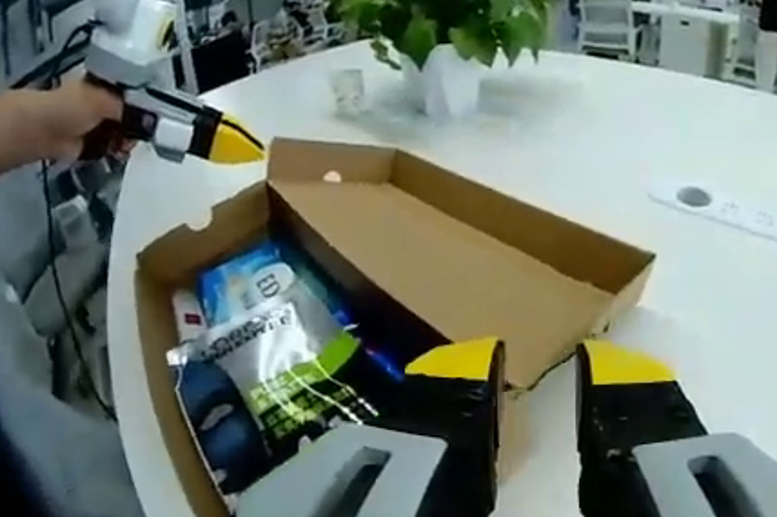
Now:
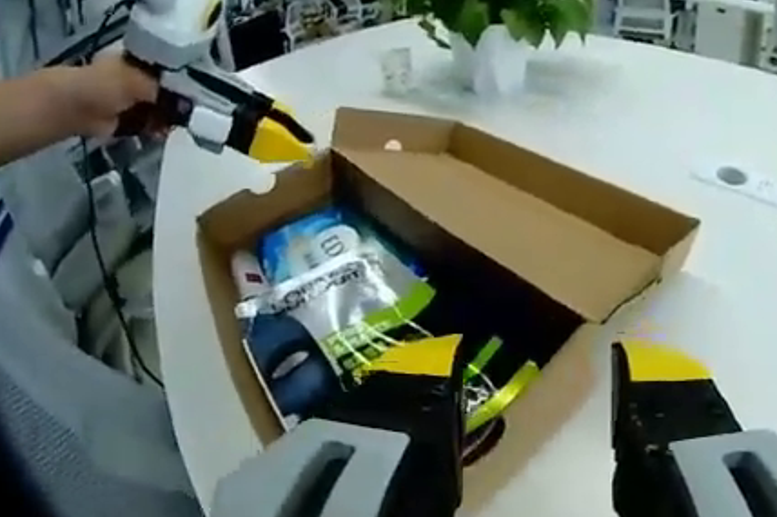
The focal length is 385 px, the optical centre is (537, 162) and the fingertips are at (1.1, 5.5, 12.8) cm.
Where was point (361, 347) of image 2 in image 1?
[286, 400]
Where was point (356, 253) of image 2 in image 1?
[286, 296]
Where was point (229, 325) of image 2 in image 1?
[161, 372]
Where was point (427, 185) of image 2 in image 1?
[362, 222]
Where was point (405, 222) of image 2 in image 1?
[337, 263]
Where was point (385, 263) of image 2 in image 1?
[312, 309]
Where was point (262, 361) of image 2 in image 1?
[192, 411]
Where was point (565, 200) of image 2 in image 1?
[510, 234]
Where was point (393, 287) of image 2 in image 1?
[317, 336]
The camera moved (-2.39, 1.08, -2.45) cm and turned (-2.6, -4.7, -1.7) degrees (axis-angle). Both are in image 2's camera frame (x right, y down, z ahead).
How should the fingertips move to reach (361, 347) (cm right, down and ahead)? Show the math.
Match in image 1: (286, 400)
Lens distortion: too large to triangulate
Depth by eye ≈ 17.0 cm
Right of the camera ≈ -9.3 cm
Down from the camera ≈ 9.8 cm
From the fingertips = (right, down, depth) − fingertips = (-9.3, 9.8, 17.0) − (1.1, 5.5, 12.8) = (-10.4, 4.3, 4.2) cm
Is that point where the fingertips would close? no
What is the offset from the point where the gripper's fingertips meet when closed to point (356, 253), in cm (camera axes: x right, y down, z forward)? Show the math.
Match in image 1: (286, 296)
Lens distortion: too large to triangulate
Depth by eye ≈ 24.0 cm
Right of the camera ≈ -12.5 cm
Down from the camera ≈ 6.3 cm
From the fingertips = (right, down, depth) − fingertips = (-12.5, 6.3, 24.0) − (1.1, 5.5, 12.8) = (-13.6, 0.8, 11.2) cm
Is that point where the fingertips would close? no
